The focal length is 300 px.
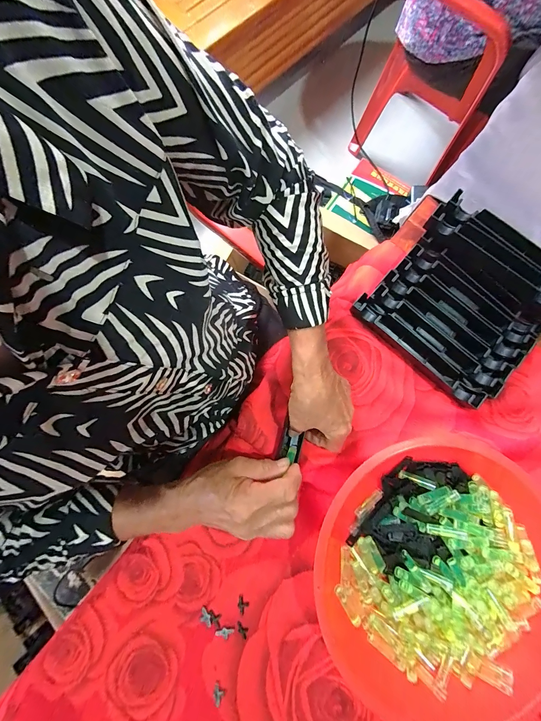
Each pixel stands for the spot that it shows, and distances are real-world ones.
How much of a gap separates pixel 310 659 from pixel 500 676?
189 mm

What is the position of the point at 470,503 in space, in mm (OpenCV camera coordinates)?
(226, 154, 334)

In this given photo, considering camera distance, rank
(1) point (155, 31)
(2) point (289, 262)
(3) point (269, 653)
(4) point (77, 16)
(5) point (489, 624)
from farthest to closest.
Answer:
(3) point (269, 653) → (5) point (489, 624) → (2) point (289, 262) → (1) point (155, 31) → (4) point (77, 16)

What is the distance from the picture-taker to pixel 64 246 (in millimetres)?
162

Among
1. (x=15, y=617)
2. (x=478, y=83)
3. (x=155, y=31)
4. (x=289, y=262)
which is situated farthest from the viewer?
(x=15, y=617)

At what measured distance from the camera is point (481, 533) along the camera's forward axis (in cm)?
32.1

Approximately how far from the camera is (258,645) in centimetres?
38.0

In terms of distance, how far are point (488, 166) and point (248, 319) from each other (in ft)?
1.398

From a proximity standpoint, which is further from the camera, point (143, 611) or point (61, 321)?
point (143, 611)

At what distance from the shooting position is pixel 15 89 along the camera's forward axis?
5.09 inches

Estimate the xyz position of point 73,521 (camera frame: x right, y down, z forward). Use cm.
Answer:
(-18.2, 14.5, 32.1)

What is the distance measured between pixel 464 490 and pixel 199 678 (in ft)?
1.196

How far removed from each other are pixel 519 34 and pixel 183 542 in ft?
3.718

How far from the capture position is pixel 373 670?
313mm

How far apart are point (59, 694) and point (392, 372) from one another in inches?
20.71

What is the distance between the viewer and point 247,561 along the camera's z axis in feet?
1.253

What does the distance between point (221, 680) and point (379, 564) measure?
0.725 feet

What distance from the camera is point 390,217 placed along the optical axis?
0.814m

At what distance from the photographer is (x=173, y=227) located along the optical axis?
0.210m

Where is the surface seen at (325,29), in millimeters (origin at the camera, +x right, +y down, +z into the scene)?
(205, -1231, 952)

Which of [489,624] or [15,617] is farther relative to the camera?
[15,617]

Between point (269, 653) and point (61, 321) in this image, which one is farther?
point (269, 653)

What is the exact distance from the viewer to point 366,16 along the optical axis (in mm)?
944
